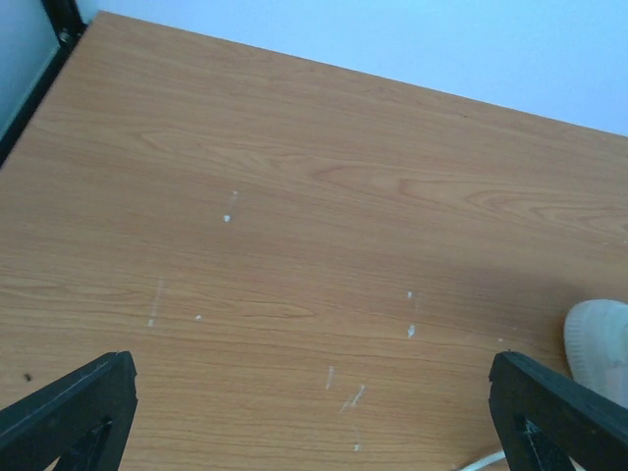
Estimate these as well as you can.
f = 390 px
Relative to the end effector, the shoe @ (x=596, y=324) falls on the right.
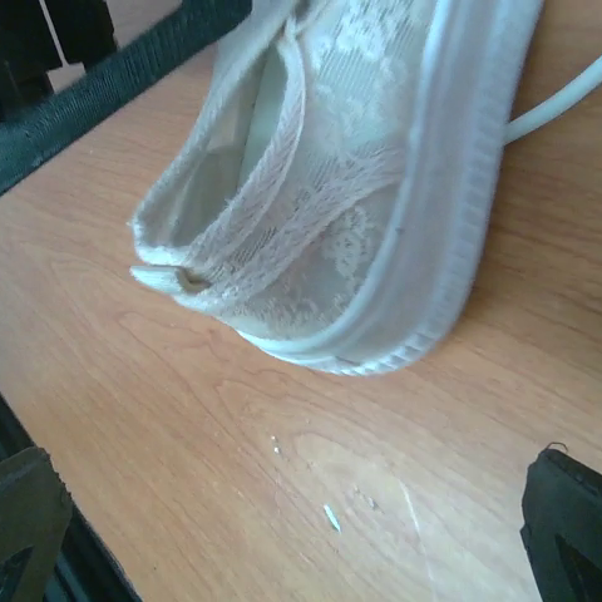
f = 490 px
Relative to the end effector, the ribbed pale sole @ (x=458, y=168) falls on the right.
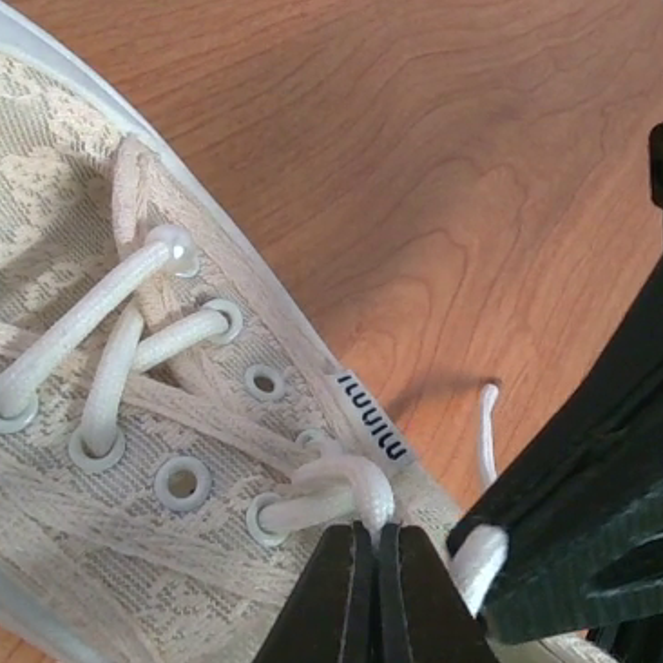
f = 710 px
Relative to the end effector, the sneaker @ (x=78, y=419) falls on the left.
